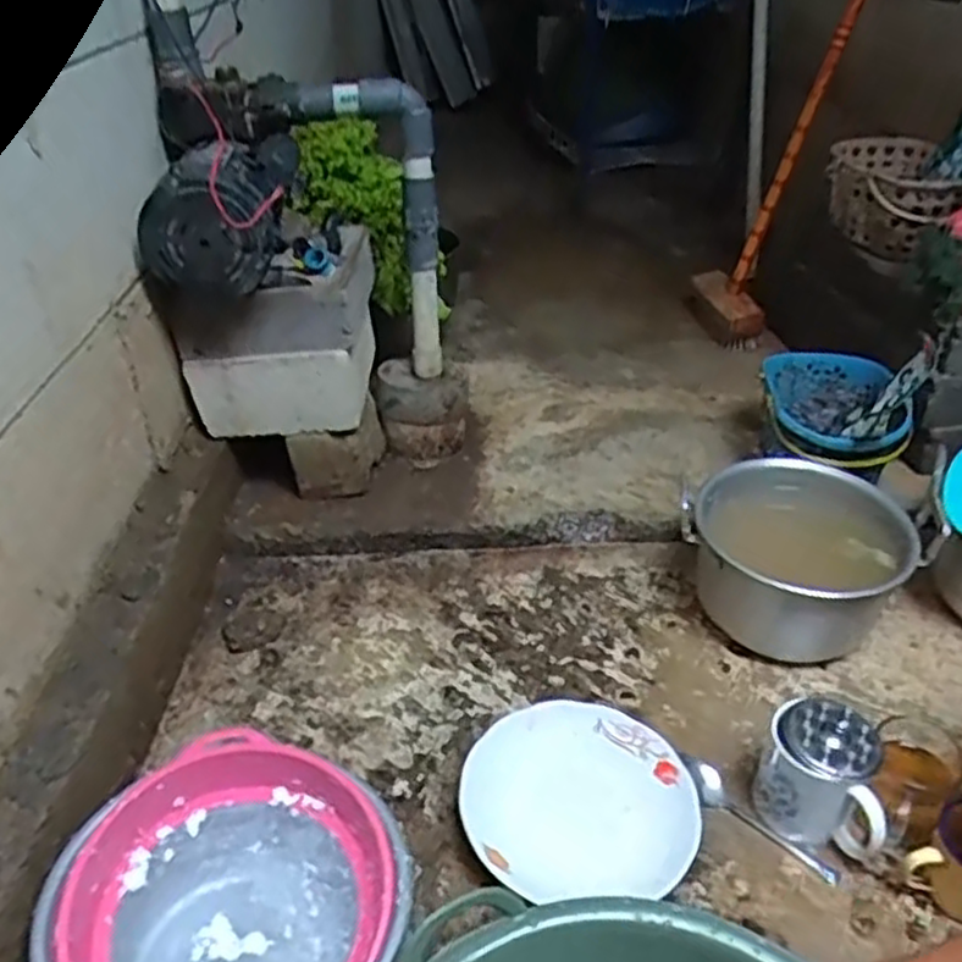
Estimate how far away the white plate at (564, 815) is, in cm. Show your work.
Opposite edges: (457, 802), (701, 802)
True span: about 20.7 cm
Apparent span = 701 - 457 = 244 px
Focal length: about 860 px
Depth = focal length * true span / apparent span = 860 * 20.7 / 244 = 73.0 cm
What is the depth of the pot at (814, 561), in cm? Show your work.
Opposite edges: (681, 533), (949, 533)
True span: about 28.3 cm
Apparent span = 949 - 681 = 268 px
Depth = focal length * true span / apparent span = 860 * 28.3 / 268 = 90.8 cm
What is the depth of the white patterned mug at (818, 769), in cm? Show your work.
Opposite edges: (816, 696), (816, 849)
True span: about 12.9 cm
Apparent span = 849 - 696 = 153 px
Depth = focal length * true span / apparent span = 860 * 12.9 / 153 = 72.5 cm
